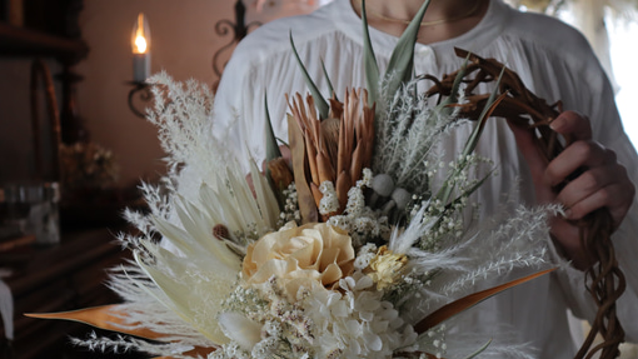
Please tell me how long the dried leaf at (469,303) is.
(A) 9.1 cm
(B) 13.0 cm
(B) 13.0 cm
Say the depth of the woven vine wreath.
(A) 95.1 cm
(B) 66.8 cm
(A) 95.1 cm
